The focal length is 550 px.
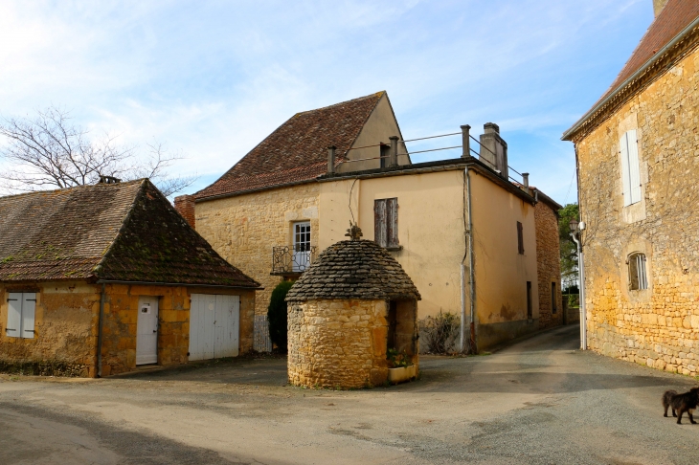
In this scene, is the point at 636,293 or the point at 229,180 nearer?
the point at 636,293

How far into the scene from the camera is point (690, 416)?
6688 mm

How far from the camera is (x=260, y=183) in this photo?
64.7ft

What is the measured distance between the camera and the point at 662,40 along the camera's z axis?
11586 millimetres

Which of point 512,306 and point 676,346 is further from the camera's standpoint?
point 512,306

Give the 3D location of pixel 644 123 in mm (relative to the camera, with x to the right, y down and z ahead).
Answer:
(6132, -2256, 11414)

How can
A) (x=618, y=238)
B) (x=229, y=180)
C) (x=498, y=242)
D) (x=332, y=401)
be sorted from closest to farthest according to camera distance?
(x=332, y=401) → (x=618, y=238) → (x=498, y=242) → (x=229, y=180)

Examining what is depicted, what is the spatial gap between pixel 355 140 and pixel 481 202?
5.26 metres

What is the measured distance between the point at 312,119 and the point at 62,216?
1072cm

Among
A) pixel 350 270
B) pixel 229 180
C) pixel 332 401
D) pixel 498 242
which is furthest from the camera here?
pixel 229 180

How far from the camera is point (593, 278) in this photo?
1398cm

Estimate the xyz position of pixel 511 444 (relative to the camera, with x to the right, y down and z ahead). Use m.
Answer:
(1.70, 2.23, 5.77)

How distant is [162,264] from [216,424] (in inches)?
307

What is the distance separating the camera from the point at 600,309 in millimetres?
13648

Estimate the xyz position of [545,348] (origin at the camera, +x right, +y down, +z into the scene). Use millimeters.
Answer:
(5534, 3288, 15539)

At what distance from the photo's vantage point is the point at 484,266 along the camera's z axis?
16.3 metres

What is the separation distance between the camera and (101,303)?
1224 cm

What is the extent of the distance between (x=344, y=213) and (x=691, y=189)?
988 centimetres

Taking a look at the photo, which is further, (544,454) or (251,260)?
(251,260)

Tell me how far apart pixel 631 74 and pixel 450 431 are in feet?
29.8

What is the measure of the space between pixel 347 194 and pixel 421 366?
6617 millimetres

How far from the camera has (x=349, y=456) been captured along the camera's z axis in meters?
5.41

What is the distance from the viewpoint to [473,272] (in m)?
15.5
